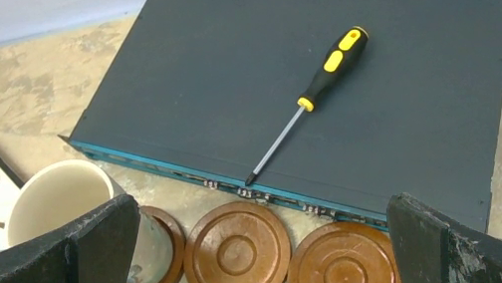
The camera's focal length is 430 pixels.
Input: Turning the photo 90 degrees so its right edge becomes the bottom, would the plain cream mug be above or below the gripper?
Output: above
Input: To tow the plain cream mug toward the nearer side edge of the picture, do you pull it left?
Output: yes
